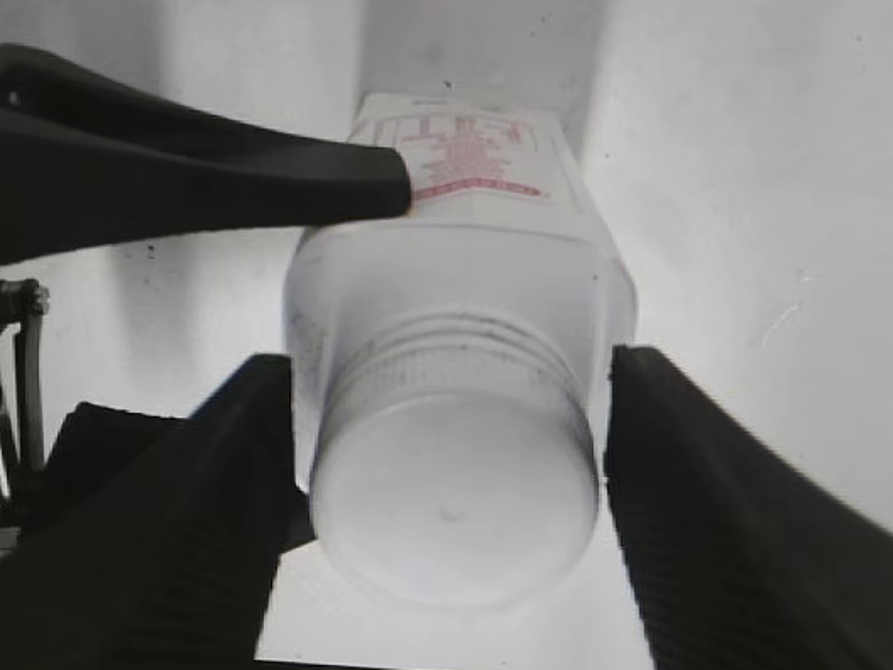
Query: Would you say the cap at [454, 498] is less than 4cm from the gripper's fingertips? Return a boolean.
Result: true
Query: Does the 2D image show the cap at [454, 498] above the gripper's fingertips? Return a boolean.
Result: false
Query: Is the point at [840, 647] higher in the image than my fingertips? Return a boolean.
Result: false
